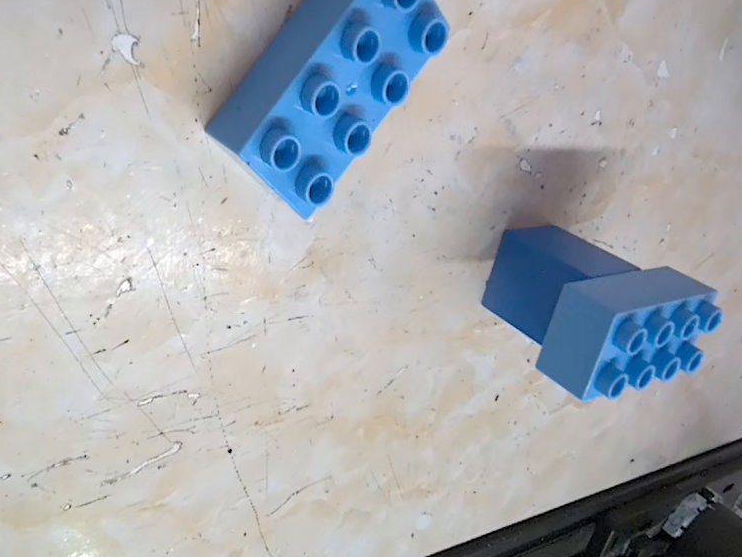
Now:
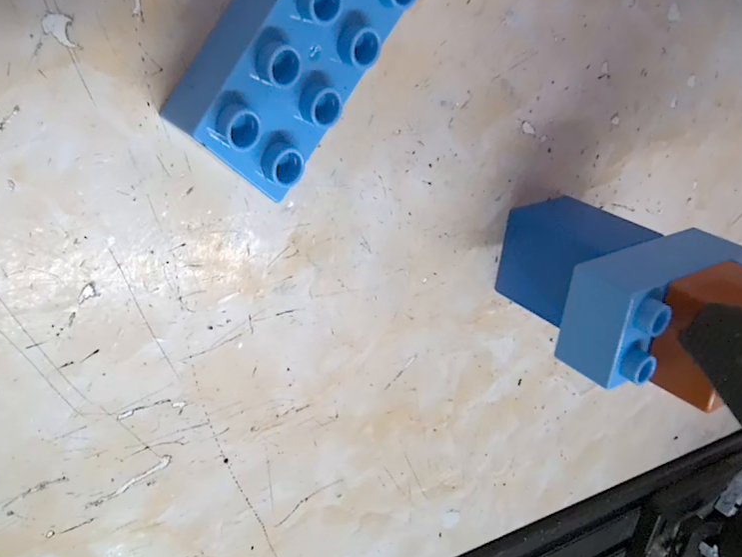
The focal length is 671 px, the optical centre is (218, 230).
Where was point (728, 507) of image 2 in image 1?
[675, 529]
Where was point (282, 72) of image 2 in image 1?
[322, 104]
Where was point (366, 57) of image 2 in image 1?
[395, 95]
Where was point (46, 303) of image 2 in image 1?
[87, 294]
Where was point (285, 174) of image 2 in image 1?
[315, 195]
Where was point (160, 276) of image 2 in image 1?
[189, 277]
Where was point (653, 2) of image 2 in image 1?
[645, 59]
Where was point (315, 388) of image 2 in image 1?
[315, 390]
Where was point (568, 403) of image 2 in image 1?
[539, 420]
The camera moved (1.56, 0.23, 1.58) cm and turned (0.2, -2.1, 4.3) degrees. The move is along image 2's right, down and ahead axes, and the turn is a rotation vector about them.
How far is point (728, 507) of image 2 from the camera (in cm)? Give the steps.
Same point in image 1: (675, 529)
Lens distortion: small, but non-square pixels can throw off triangulation
Depth ≈ 42.3 cm
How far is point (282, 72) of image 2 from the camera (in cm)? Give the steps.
Same point in image 1: (322, 104)
Lens distortion: small, but non-square pixels can throw off triangulation
Depth ≈ 15.2 cm
